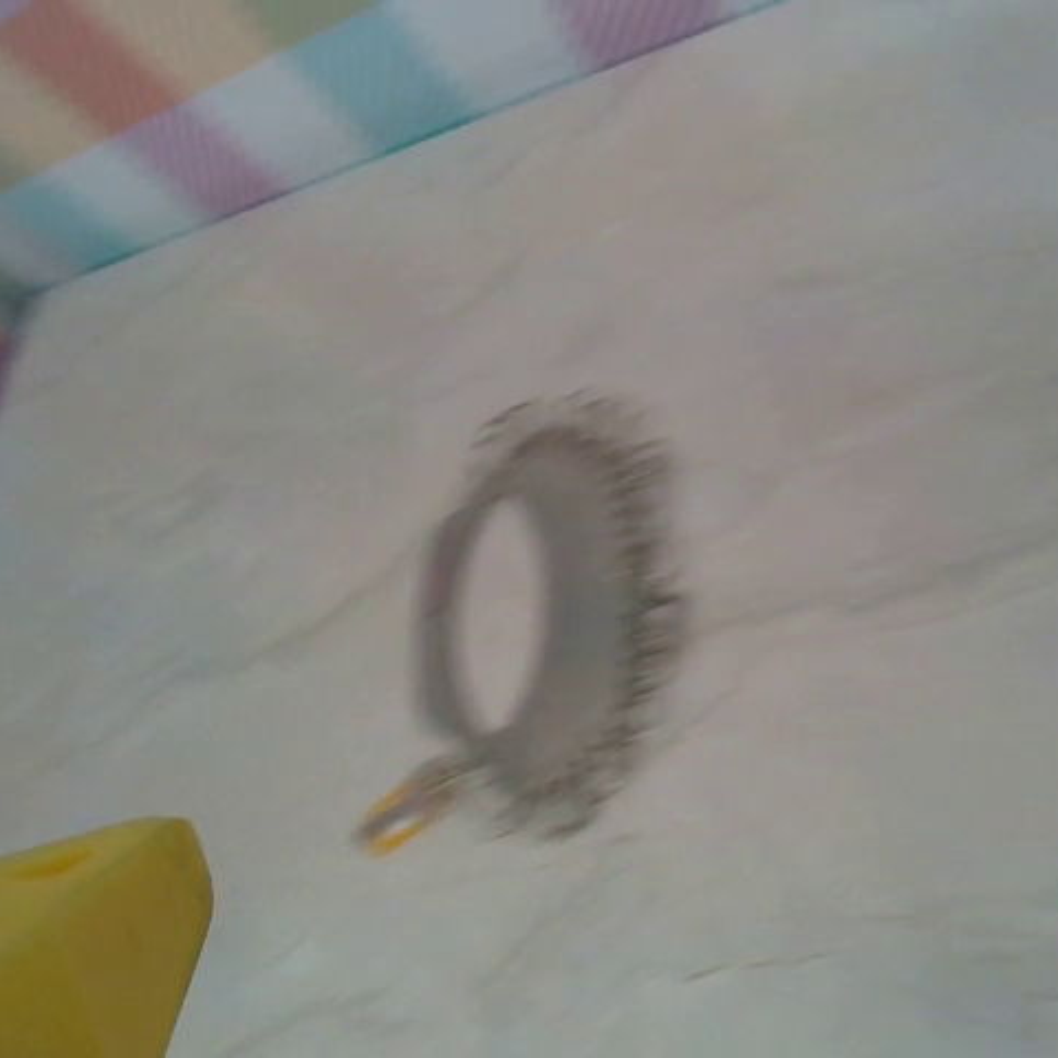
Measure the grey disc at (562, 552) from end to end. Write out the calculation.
True size ≈ 19.9 cm
Endpoints: (511, 828), (592, 397)
Size in the image = √((592 - 511)² + (828 - 397)²) = 439 px
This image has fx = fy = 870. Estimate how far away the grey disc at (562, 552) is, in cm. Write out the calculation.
Depth = focal length × true size / size in the image = 870 × 19.9 / 439 = 39.4 cm
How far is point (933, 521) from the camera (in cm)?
32.0
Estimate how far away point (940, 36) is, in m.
0.401
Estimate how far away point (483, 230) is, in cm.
50.4
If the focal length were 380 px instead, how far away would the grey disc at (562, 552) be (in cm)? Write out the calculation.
Depth = focal length × true size / size in the image = 380 × 19.9 / 439 = 17.2 cm
